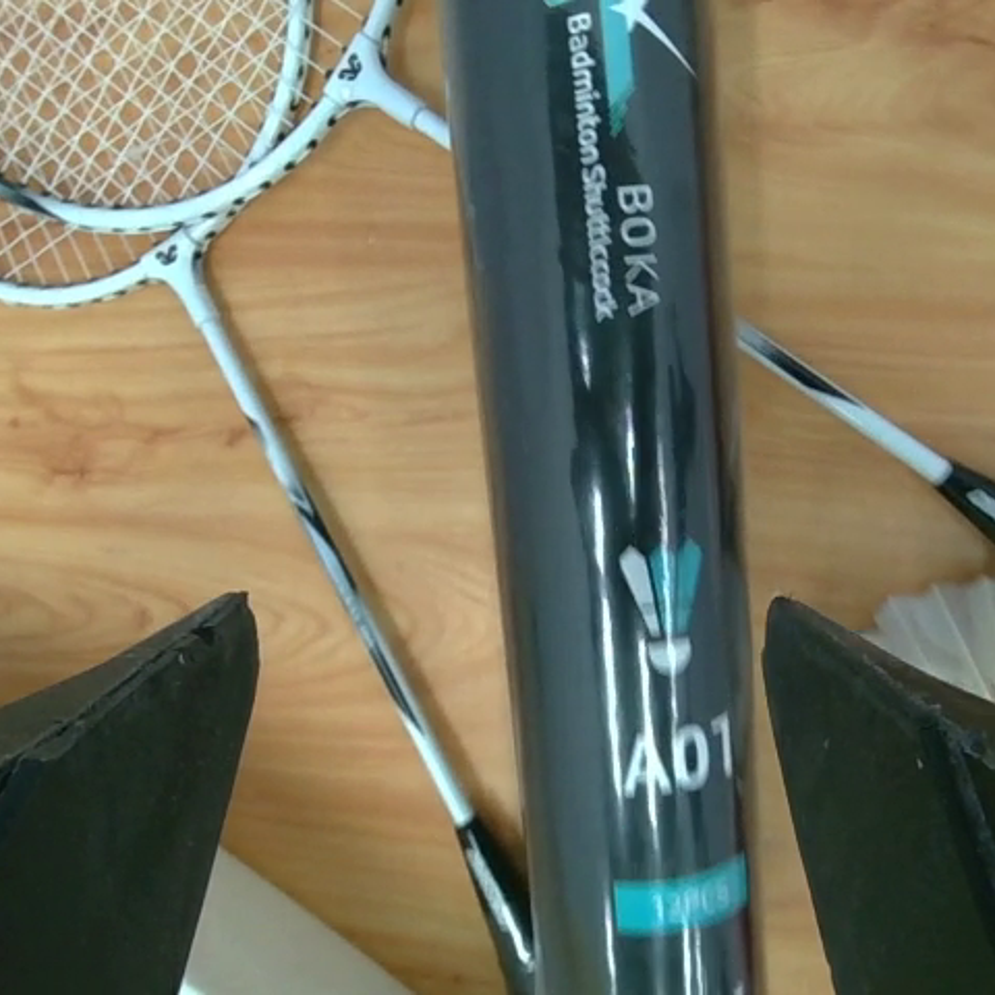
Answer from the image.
(1) From the camera's view, the feather shuttlecock is not on which side of the tube: left or right?
[A] left
[B] right
Solution: [A] left
(2) If the photo were rotated a quarter turn clockwise, would the feather shuttlecock end up nearer the top or bottom?
[A] bottom
[B] top
Solution: [A] bottom
